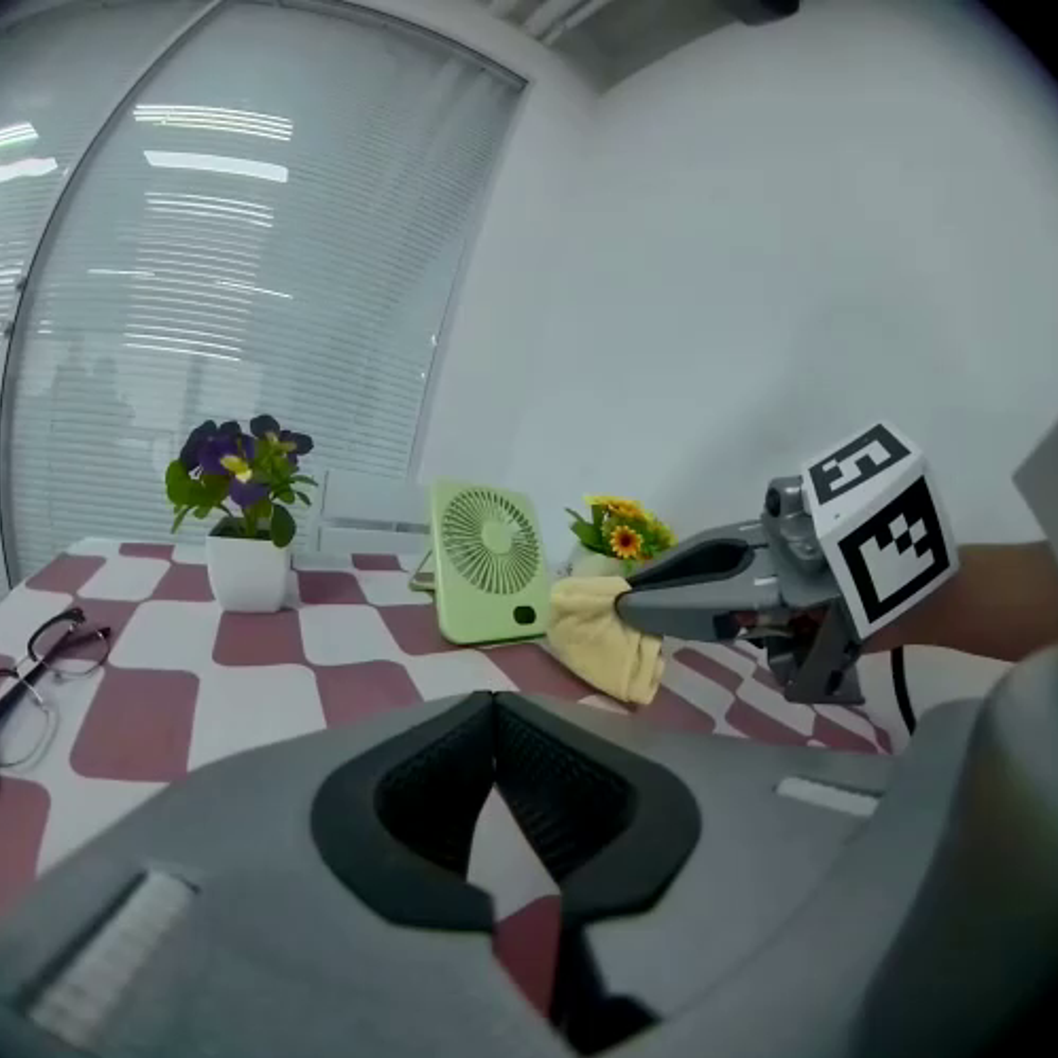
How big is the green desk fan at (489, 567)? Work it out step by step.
Physical size ≈ 15.4 cm
Opposite edges: (485, 485), (494, 638)
Size in pixels = √((494 - 485)² + (638 - 485)²) = 153 px
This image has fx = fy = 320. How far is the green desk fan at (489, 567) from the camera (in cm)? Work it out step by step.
Depth = focal length × physical size / size in pixels = 320 × 15.4 / 153 = 32.2 cm
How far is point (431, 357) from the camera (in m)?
0.720
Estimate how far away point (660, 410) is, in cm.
52.8
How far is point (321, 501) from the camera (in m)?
0.644
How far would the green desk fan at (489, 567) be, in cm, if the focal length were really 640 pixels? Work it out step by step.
Depth = focal length × physical size / size in pixels = 640 × 15.4 / 153 = 64.4 cm
